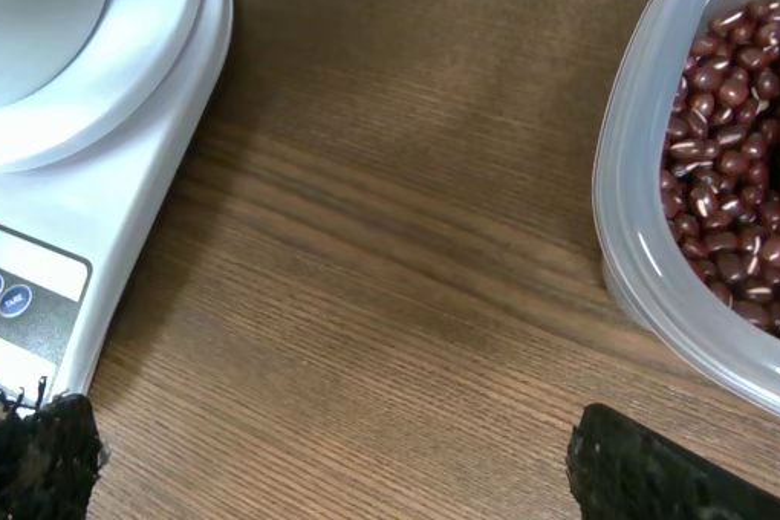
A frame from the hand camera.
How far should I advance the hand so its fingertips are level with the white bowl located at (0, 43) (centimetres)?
8.8
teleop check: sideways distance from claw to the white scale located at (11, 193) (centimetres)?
13.0 left
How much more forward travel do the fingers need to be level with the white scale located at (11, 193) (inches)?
4.4
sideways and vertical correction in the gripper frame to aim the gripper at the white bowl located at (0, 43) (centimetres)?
10.4 left / 6.4 up
